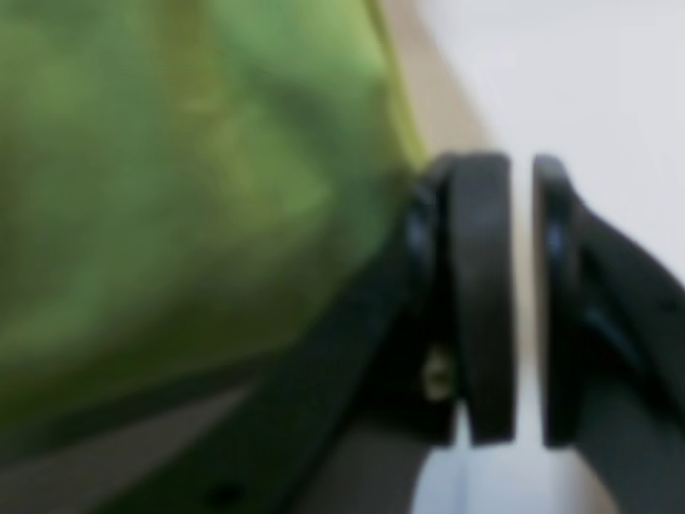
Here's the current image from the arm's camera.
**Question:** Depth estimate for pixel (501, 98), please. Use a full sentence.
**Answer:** The camera is separated from pixel (501, 98) by 5.7 in.

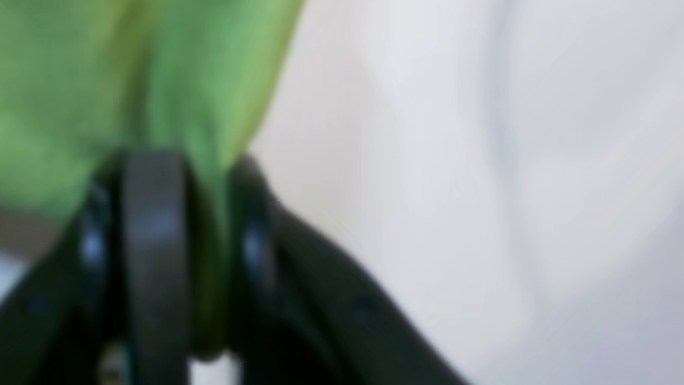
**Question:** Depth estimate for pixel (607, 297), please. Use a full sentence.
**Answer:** The camera is separated from pixel (607, 297) by 8.6 in.

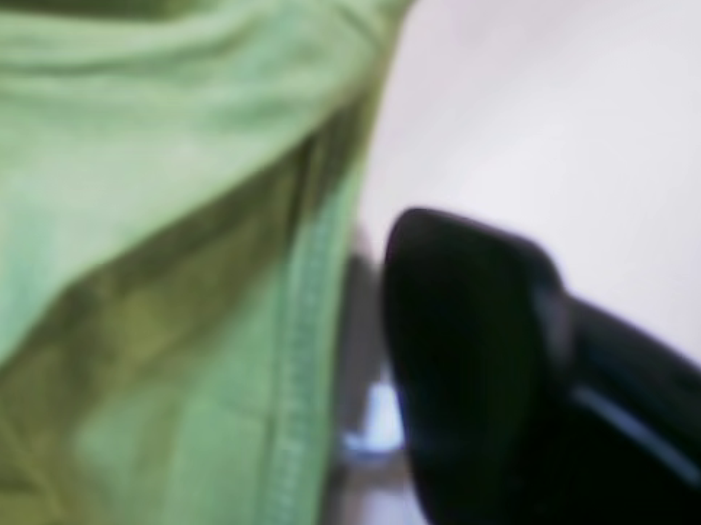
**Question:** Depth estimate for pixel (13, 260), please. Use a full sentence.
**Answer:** The camera is separated from pixel (13, 260) by 3.5 in.

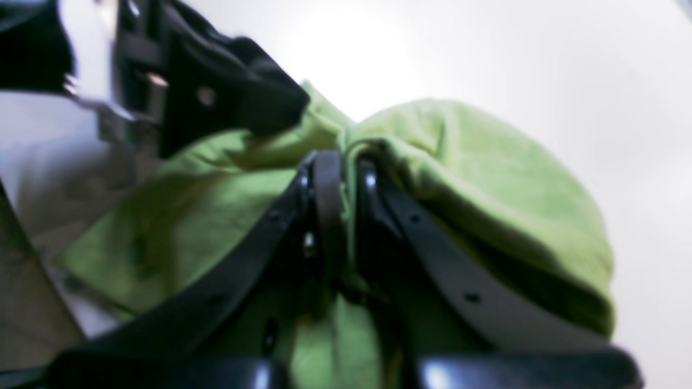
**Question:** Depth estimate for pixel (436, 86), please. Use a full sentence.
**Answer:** The camera is separated from pixel (436, 86) by 8.9 in.

